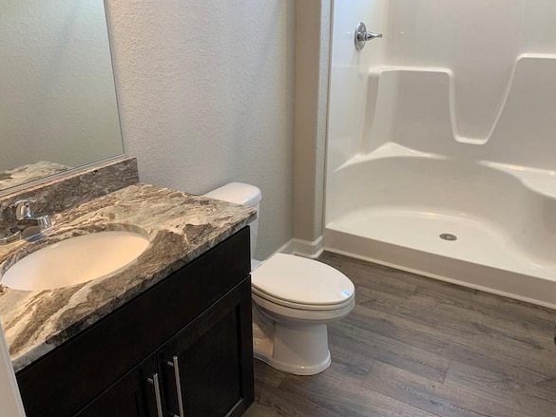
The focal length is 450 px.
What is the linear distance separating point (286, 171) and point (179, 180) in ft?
2.85

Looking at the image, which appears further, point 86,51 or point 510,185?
point 510,185

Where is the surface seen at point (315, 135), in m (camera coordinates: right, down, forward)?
(0.20, -0.40, 2.47)

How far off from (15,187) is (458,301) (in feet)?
6.64

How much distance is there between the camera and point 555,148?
2.84 m

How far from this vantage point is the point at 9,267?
3.57 feet

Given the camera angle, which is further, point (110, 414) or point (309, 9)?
point (309, 9)

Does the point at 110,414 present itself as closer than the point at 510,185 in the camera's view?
Yes

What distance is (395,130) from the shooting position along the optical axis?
3337mm

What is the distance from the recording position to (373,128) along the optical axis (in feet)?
10.5

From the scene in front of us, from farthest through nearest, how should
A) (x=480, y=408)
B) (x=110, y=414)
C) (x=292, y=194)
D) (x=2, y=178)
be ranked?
1. (x=292, y=194)
2. (x=480, y=408)
3. (x=2, y=178)
4. (x=110, y=414)

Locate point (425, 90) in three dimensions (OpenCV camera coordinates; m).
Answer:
(1.04, -0.83, 3.17)

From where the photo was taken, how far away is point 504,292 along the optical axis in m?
2.35

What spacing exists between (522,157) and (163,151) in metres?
2.40

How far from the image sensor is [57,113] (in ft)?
4.42

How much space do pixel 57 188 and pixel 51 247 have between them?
0.66ft

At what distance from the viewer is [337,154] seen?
2.79 metres

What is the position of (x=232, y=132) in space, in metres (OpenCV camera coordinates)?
(-0.20, -0.34, 2.02)

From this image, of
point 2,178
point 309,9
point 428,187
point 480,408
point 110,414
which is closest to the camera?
point 110,414

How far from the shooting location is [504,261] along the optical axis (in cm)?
247

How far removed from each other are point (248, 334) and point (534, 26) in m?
2.62

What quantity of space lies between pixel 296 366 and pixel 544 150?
7.13ft

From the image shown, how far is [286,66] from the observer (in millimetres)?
2306
